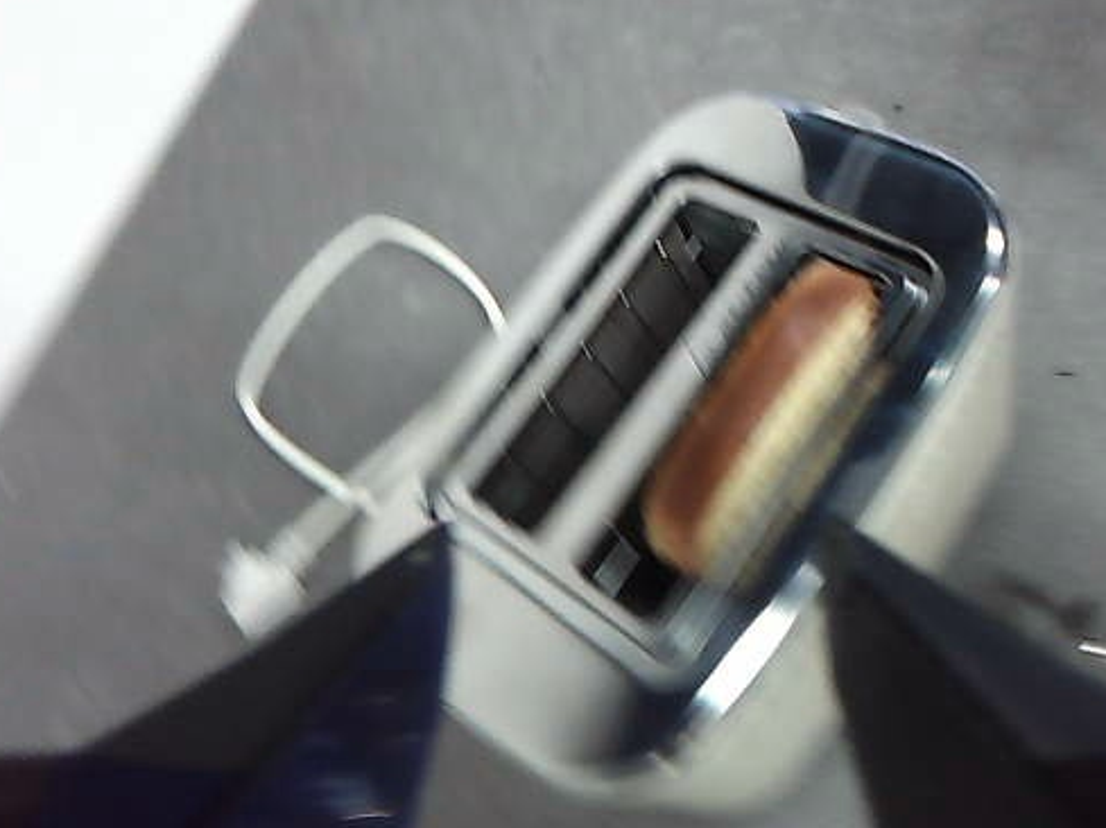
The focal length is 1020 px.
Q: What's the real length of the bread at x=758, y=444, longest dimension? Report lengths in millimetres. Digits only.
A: 109
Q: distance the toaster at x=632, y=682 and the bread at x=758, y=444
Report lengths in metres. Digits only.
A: 0.081
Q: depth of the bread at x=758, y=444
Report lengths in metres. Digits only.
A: 0.308
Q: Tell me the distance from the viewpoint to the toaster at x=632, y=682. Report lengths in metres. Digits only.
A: 0.308
